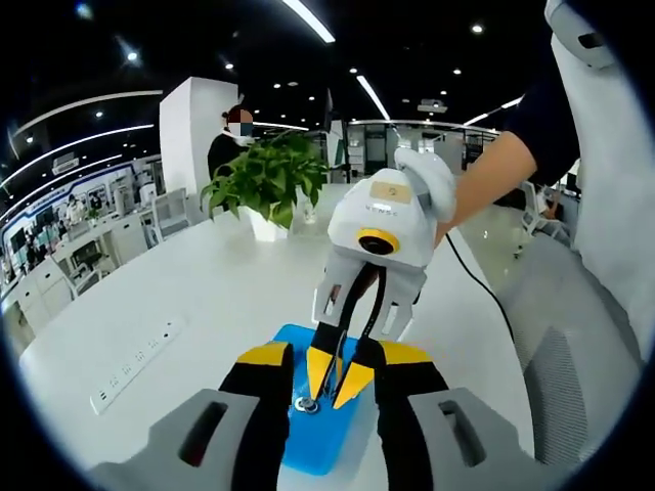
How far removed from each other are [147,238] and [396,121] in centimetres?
596.7

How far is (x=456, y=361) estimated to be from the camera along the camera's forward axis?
0.235 meters

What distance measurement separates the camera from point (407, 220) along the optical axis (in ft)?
0.384

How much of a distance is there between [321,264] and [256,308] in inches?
7.97

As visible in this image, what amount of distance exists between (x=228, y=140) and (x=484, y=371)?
5.541 feet

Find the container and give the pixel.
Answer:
(325, 443)

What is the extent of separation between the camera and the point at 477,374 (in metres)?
0.204

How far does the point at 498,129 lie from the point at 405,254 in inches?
270.07

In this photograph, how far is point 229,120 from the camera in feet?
4.060

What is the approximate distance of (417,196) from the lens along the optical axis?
0.404 feet

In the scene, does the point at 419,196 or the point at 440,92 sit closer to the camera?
the point at 419,196

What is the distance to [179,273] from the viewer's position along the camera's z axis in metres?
0.506

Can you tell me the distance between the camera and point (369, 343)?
149mm

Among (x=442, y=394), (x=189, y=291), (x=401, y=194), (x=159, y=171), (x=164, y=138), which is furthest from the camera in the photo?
(x=159, y=171)

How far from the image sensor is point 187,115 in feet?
7.069

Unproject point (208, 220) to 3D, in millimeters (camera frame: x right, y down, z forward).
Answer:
(-660, -138, 1017)

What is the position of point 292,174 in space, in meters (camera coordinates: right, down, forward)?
(-0.108, -0.196, 0.561)

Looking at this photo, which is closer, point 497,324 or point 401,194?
point 401,194
